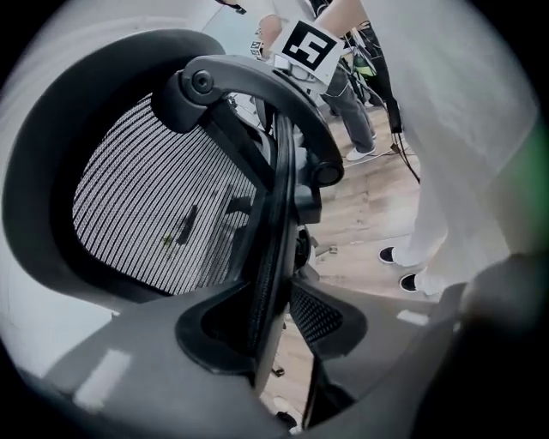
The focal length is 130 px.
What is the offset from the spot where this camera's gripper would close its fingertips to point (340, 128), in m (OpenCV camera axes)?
(0.863, -1.223, 1.268)

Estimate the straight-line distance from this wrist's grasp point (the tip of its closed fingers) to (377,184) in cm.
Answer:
118.8

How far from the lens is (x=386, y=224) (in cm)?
74.7

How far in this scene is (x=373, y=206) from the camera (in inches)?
33.50

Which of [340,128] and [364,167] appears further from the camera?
[340,128]

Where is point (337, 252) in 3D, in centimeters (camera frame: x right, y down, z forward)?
(49.5, 26.8, 91.8)

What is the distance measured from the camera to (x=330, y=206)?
3.645 feet

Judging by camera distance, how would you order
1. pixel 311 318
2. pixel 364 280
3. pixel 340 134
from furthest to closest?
pixel 340 134
pixel 364 280
pixel 311 318

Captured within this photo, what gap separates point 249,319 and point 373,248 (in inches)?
39.05

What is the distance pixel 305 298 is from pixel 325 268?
0.990 metres

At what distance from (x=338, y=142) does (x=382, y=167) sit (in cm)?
64.5

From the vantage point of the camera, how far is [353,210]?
37.43 inches

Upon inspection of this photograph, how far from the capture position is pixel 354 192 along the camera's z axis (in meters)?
0.995

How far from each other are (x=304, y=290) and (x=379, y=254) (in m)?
0.952

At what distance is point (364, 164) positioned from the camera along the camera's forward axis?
1.015 meters

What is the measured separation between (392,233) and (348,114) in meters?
0.913

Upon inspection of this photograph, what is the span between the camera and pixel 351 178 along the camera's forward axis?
1.059 meters

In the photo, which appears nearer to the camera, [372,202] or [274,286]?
[274,286]

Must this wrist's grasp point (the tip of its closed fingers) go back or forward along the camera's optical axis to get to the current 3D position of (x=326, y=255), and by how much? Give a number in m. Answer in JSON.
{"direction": "forward", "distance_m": 0.859}

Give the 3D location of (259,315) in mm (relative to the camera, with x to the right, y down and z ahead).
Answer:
(-10, 73, 84)

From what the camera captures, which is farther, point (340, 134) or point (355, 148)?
point (340, 134)

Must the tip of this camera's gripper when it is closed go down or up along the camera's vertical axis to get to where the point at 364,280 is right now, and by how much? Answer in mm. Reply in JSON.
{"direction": "down", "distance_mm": 370}

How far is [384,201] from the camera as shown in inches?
31.55

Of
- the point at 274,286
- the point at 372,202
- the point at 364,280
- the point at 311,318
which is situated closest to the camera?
the point at 311,318

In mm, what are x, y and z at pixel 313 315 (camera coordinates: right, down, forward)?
(27, 65, 72)

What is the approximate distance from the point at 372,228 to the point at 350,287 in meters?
0.451

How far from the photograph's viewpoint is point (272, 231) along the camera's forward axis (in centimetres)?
10.9
